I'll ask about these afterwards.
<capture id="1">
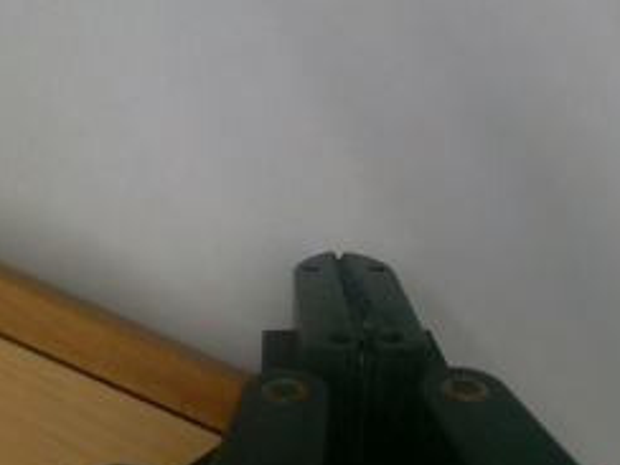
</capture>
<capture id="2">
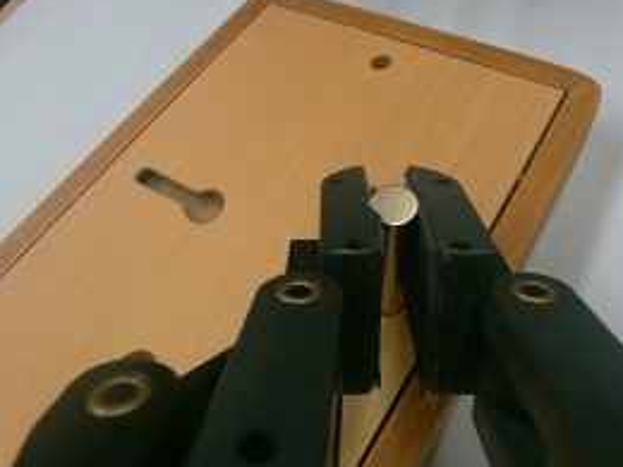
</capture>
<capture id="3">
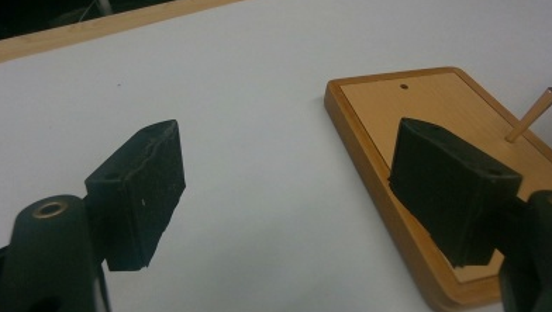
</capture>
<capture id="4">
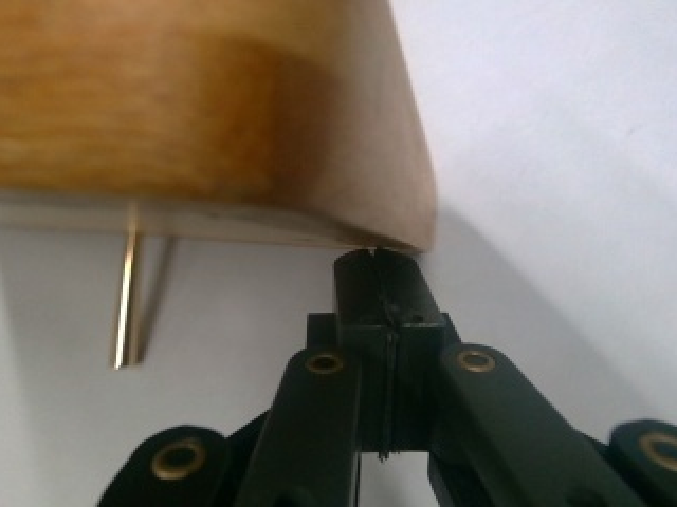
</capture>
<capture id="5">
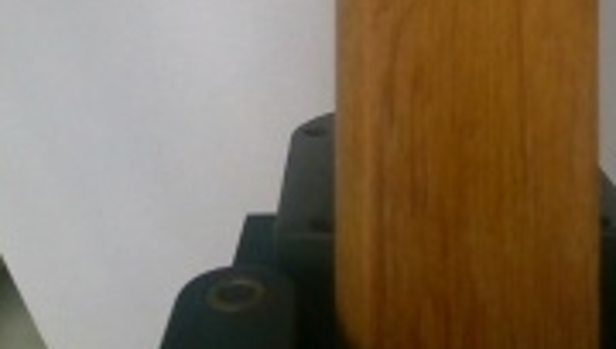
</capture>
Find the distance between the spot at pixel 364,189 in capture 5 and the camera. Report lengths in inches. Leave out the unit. 2.9
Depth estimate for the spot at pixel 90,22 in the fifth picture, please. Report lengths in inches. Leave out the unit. 8.4
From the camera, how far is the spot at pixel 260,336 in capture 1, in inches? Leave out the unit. 4.4
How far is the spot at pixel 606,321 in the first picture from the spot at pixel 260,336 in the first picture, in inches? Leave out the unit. 2.8
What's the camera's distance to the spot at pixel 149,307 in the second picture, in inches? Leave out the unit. 4.8
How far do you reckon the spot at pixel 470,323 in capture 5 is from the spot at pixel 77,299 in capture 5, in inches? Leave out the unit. 6.6
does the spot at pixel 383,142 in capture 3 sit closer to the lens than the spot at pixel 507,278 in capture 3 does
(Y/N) N.
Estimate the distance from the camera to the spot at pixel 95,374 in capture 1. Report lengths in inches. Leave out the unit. 3.3
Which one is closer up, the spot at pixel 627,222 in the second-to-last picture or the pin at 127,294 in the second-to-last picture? spot at pixel 627,222 in the second-to-last picture
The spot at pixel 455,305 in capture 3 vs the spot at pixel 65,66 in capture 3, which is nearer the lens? spot at pixel 455,305 in capture 3
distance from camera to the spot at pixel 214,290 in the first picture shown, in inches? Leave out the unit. 4.5
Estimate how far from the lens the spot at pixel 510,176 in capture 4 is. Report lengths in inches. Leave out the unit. 5.5
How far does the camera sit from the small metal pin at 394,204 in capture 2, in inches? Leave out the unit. 3.8
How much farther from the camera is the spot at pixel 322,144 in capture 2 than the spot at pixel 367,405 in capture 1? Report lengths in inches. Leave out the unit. 2.7
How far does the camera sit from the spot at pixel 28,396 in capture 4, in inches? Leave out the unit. 5.5
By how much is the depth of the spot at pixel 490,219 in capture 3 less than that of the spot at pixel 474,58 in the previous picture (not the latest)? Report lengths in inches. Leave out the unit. 3.4
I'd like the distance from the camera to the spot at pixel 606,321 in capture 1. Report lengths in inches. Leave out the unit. 4.5
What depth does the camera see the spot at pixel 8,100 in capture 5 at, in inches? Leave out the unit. 8.8
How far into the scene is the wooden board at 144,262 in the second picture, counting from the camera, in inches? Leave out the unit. 5.3
